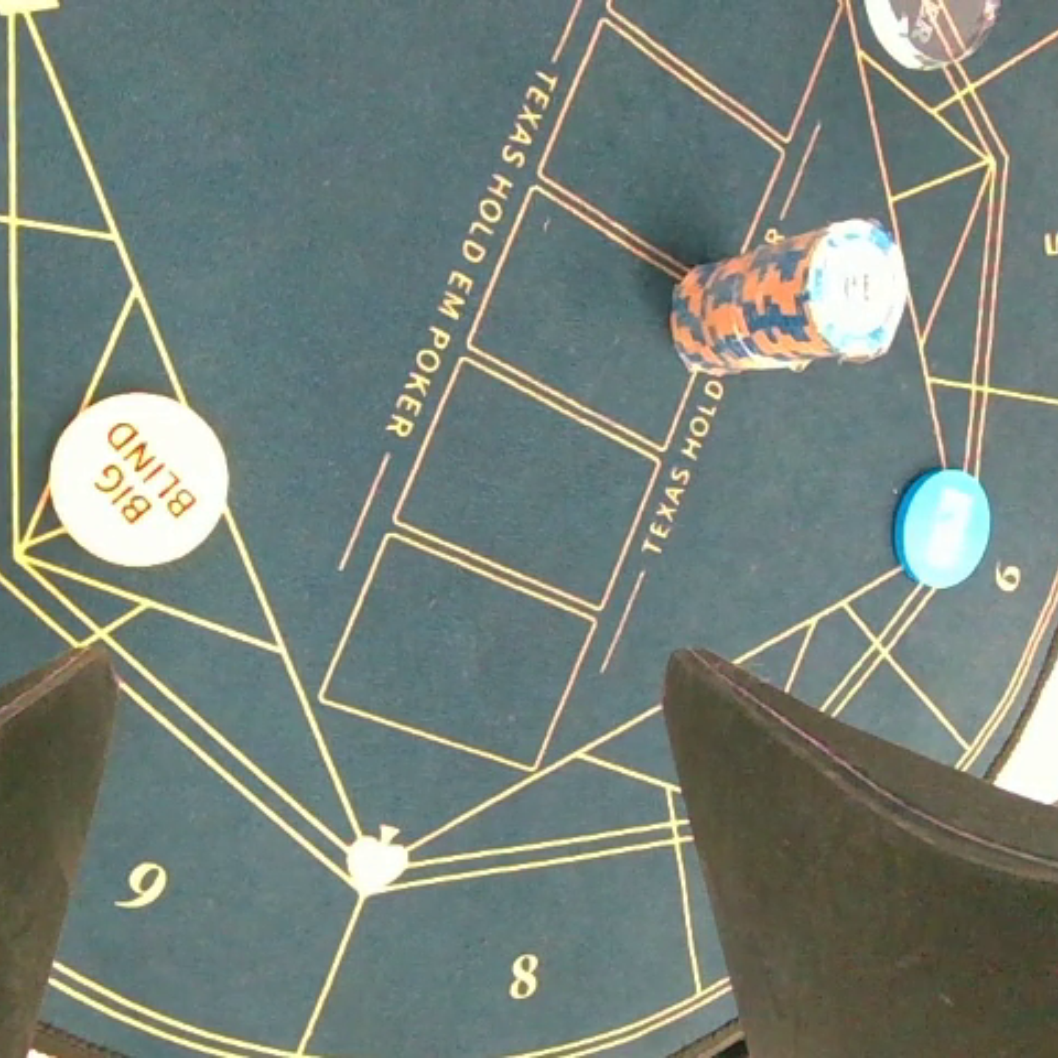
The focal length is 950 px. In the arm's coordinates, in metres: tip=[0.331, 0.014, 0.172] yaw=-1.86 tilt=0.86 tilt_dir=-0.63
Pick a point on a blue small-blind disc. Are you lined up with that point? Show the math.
Blue small-blind disc: pixel (944, 519)
Where the gripper would land if it went straight down: (218, 562)
Gap right in the picture ≈ 0.303 m
Gap up in the picture ≈ 0.010 m
Picture right, in the arm's axes = (cos(yaw), sin(yaw)) = (cos(-1.86), sin(-1.86)) = (-0.285, -0.958)
Picture up, in the arm's axes = (-sin(yaw), cos(yaw)) = (0.958, -0.285)
Move = gap right × picture right + gap up × picture up = 0.303 × (-0.285, -0.958) + 0.010 × (0.958, -0.285) = (-0.077, -0.293) m
Target = tip + move = (0.331, 0.014) + (-0.077, -0.293) = (0.254, -0.279) m
Distance to move = √((-0.077)² + (-0.293)²) = 0.303 m
Lined up (within 0.02 m)? 0.303 ≥ 0.02, so no
